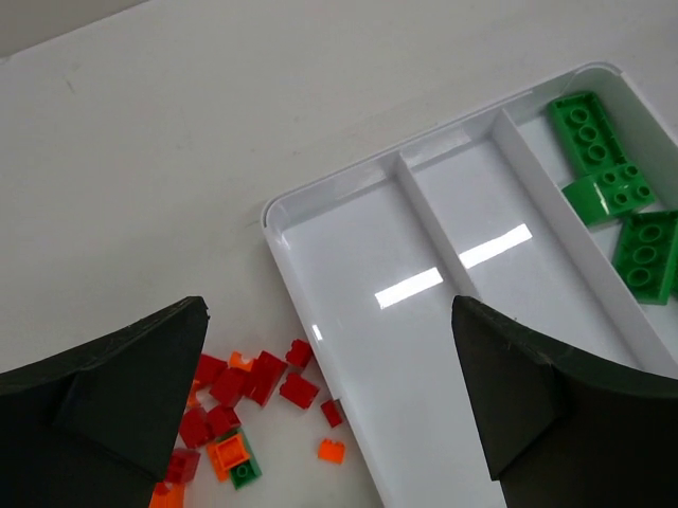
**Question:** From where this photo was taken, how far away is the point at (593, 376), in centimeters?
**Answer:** Maybe 7.4 cm.

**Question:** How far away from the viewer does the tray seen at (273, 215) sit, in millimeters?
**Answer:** It's roughly 280 mm from the lens.

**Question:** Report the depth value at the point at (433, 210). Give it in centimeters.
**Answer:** Its depth is about 30.2 cm.

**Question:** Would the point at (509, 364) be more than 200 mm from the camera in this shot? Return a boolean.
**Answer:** false

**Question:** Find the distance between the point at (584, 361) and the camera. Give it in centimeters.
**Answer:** Estimated at 8.4 cm.

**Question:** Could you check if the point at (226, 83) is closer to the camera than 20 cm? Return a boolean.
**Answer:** false

